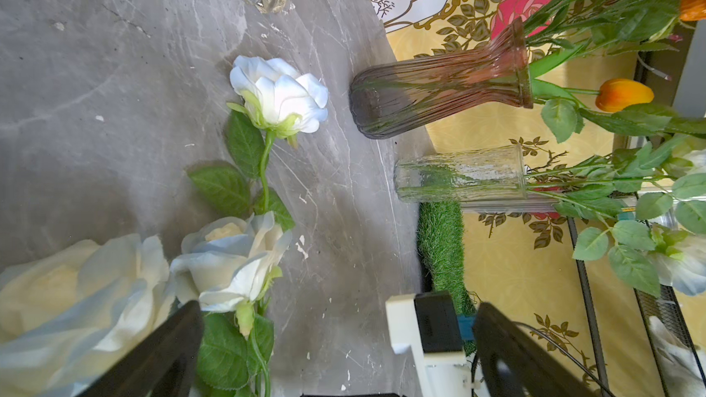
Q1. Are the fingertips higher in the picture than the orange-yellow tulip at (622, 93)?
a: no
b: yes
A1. a: no

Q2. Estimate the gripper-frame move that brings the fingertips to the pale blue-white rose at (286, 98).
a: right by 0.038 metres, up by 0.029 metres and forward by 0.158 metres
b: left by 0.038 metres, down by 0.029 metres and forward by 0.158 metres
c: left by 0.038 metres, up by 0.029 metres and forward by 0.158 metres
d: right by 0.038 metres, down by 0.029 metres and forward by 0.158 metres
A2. c: left by 0.038 metres, up by 0.029 metres and forward by 0.158 metres

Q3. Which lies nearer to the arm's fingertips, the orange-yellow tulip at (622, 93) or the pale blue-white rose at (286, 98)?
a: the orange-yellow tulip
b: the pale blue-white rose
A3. b: the pale blue-white rose

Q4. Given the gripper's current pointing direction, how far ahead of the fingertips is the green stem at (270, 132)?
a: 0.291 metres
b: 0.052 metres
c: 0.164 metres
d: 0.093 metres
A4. c: 0.164 metres

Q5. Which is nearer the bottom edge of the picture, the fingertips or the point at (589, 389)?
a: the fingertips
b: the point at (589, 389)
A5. b: the point at (589, 389)

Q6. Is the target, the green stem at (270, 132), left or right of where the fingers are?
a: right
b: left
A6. b: left

